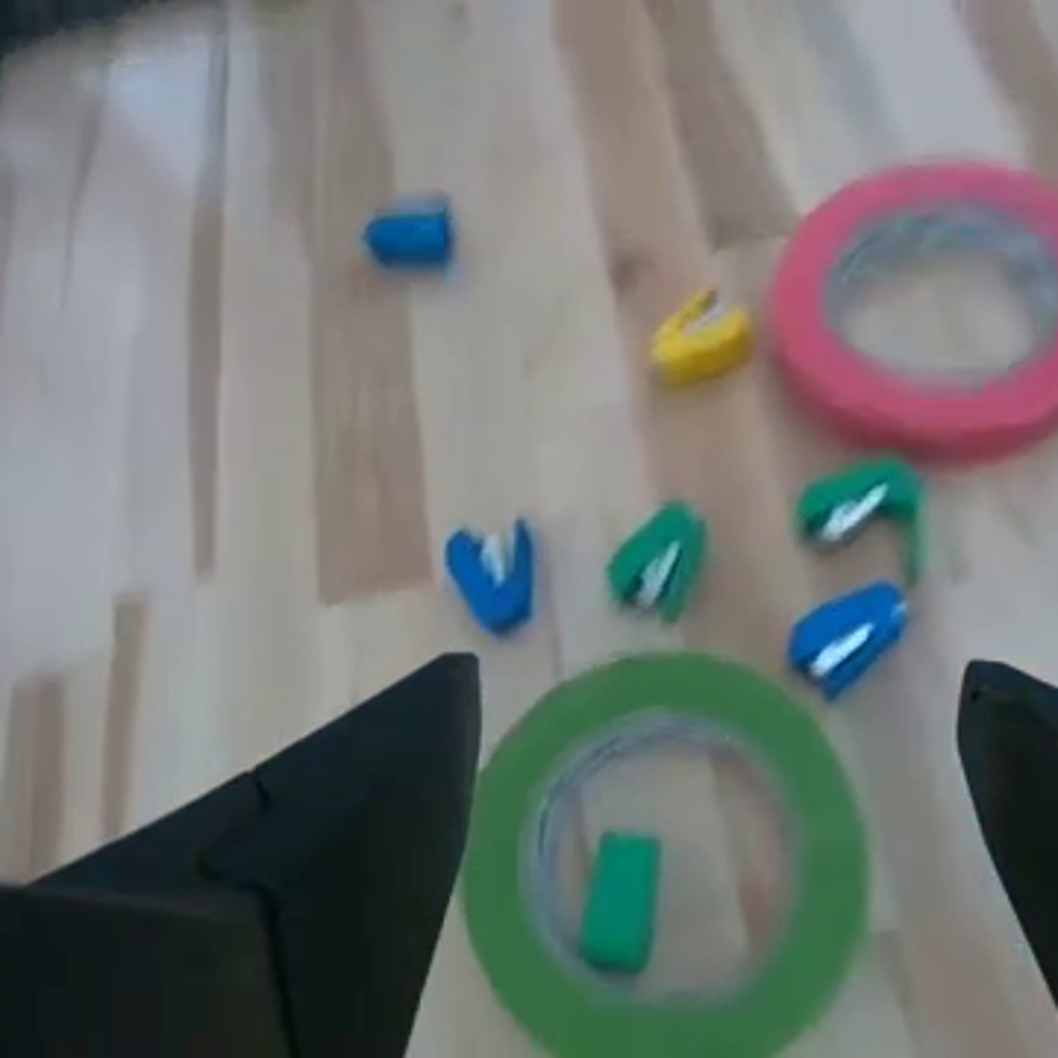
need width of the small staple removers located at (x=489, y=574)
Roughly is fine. My estimate is 3 cm.
